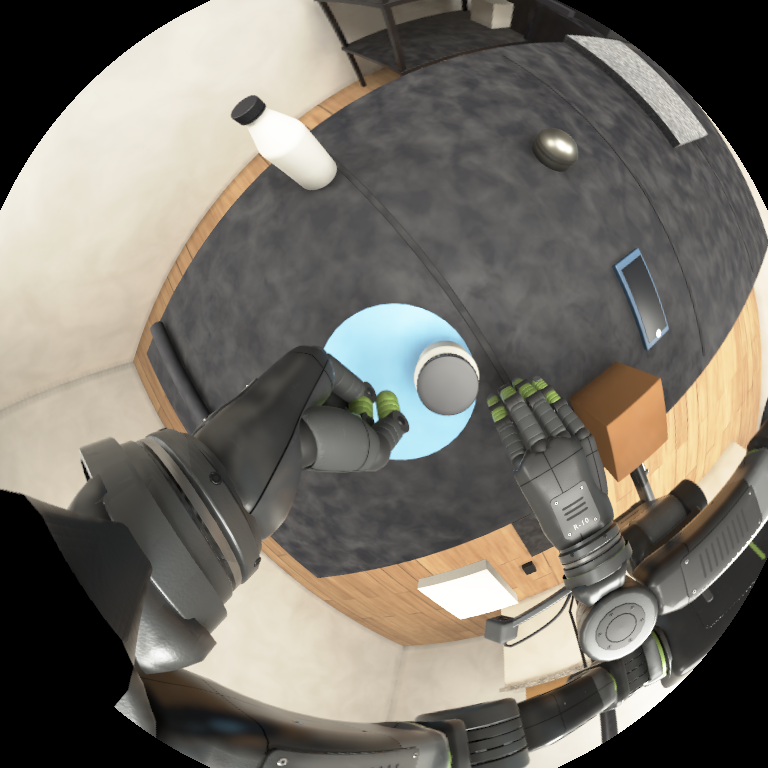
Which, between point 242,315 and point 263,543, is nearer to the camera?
point 242,315

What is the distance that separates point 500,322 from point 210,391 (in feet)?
1.66

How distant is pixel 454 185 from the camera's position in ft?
0.81

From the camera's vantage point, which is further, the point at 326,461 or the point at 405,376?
the point at 405,376

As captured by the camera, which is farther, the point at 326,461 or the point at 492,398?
the point at 492,398

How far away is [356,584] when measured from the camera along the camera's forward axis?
5.371 ft

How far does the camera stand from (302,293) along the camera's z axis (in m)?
0.33

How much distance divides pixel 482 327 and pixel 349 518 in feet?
1.28

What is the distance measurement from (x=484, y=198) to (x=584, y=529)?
37.0 centimetres

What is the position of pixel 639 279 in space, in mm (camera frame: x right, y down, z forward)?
(366, -150, 208)

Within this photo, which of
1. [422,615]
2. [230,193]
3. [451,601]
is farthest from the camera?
[422,615]

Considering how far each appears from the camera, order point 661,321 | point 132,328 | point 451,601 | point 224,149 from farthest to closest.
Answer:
point 132,328 → point 224,149 → point 451,601 → point 661,321

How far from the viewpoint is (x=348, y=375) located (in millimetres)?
154

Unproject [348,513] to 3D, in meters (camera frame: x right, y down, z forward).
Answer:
(-0.065, 0.236, 0.419)

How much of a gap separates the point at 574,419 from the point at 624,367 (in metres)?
0.18

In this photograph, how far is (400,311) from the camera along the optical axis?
0.31m

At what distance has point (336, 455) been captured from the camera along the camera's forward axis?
0.10 m

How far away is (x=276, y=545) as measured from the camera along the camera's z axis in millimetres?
1690

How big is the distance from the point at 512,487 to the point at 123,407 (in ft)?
8.50

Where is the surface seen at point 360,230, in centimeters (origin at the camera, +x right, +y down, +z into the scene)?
(-3.1, -20.1, 28.9)

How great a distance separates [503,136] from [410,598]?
2541 mm

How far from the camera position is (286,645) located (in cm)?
122.9

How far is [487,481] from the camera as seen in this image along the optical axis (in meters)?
0.35
